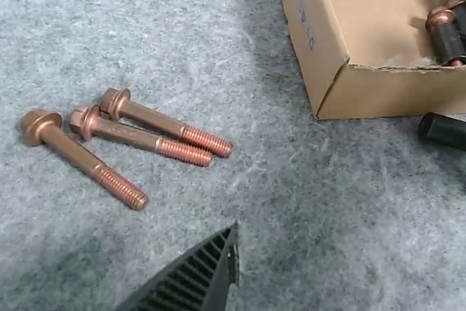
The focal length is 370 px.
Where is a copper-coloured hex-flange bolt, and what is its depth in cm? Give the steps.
Position in the image: (41, 124)
Edges: (24, 117), (138, 188)
Span in the image = sqrt((138 - 24)**2 + (188 - 117)**2) = 134 px
True span ~ 6.9 cm
Distance = focal length * true span / span in the image = 370 * 6.9 / 134 = 19.1 cm
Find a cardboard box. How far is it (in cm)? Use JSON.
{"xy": [355, 29], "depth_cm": 27.8}
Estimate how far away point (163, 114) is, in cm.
20.9
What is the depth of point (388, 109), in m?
0.234
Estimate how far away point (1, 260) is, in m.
0.168
